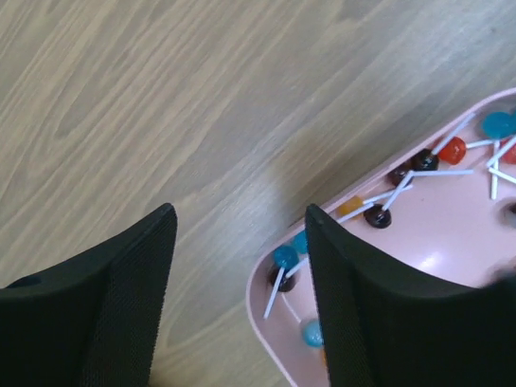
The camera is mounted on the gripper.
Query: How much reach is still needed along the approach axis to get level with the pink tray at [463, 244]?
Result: Roughly 1.6 cm
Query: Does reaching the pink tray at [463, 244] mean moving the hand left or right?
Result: Right
